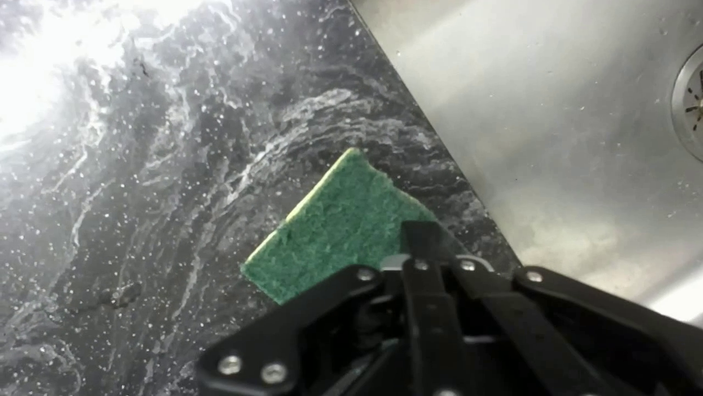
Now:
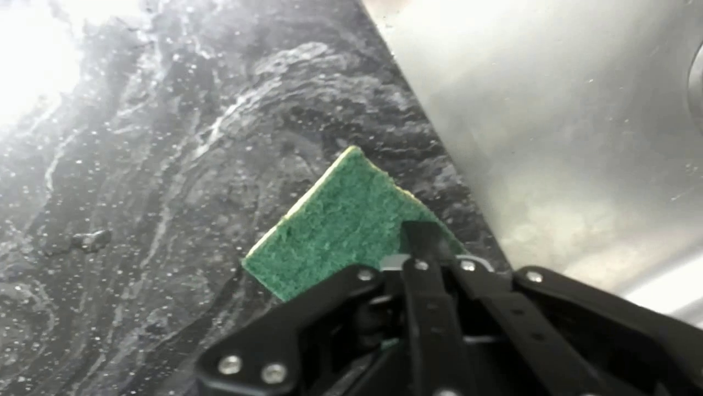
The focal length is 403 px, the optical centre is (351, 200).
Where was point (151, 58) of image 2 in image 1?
[179, 110]
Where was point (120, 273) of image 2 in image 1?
[150, 326]
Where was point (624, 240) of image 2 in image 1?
[628, 258]
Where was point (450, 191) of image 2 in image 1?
[478, 224]
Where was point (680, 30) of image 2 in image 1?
[659, 58]
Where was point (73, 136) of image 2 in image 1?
[100, 190]
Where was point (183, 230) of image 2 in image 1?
[214, 278]
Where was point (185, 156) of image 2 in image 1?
[215, 204]
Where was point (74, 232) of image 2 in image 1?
[102, 287]
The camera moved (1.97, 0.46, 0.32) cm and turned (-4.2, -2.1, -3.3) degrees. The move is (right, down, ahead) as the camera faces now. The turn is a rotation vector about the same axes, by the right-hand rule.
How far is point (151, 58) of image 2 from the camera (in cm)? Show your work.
In image 1: (179, 110)
Lens distortion: small
Corrected for the turn = (179, 110) rotated by (4.2, 2.1, 3.3) degrees = (199, 71)
Parallax in x = 199 - 151 = 48 px
Pixels from centre = 199 - 351 = -152 px
Depth = (focal length * move right - pixels from centre * move ahead) / parallax = (403 * 1.97 - (-152) * 0.32) / 48 = (793.91 - (-48.64)) / 48 = 842.55 / 48 = 17.6 cm
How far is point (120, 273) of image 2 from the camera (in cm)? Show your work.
In image 1: (150, 326)
Lens distortion: small
Corrected for the turn = (150, 326) rotated by (4.2, 2.1, 3.3) degrees = (166, 282)
Parallax in x = 166 - 120 = 46 px
Pixels from centre = 166 - 351 = -185 px
Depth = (focal length * move right - pixels from centre * move ahead) / parallax = (403 * 1.97 - (-185) * 0.32) / 46 = (793.91 - (-59.2)) / 46 = 853.11 / 46 = 18.5 cm
